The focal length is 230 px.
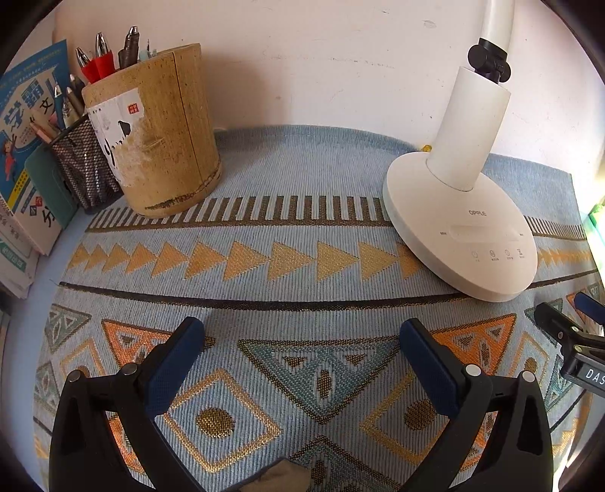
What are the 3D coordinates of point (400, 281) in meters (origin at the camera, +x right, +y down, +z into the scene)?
(0.059, 0.017, 0.127)

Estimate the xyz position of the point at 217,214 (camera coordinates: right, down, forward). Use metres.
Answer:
(-0.059, -0.028, 0.159)

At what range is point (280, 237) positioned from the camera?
0.478 ft

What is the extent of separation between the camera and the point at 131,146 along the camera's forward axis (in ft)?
0.344

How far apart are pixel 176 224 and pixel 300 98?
15.4 centimetres

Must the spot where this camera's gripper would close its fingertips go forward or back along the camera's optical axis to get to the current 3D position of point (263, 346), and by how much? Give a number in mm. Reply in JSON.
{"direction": "back", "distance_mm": 25}

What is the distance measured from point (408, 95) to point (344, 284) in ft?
0.614

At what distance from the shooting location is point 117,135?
96 mm

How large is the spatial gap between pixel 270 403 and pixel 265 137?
214mm

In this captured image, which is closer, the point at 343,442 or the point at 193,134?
the point at 343,442

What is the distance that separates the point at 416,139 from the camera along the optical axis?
0.658 feet

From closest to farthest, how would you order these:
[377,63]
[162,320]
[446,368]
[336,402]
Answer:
[446,368] → [336,402] → [162,320] → [377,63]

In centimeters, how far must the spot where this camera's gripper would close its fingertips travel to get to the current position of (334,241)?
4.9

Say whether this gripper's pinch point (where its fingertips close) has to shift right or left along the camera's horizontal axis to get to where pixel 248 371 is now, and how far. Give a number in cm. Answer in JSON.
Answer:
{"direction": "left", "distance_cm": 2.4}

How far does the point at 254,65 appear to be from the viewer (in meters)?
0.152

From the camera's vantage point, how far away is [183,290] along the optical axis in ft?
0.404

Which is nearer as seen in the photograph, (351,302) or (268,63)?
(351,302)

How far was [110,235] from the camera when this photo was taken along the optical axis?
0.149m

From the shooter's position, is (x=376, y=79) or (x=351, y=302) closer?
(x=351, y=302)

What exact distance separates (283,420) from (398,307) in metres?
0.083

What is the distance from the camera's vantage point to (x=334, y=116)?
194 millimetres

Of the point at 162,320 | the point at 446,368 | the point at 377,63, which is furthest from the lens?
the point at 377,63

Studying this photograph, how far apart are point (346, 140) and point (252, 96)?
0.329 feet

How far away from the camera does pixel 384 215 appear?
6.21 inches

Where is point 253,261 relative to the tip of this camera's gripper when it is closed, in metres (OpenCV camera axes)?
(-0.027, -0.030, 0.005)

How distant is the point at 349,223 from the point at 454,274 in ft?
0.251

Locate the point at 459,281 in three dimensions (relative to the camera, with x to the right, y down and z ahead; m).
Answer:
(0.094, 0.017, 0.113)
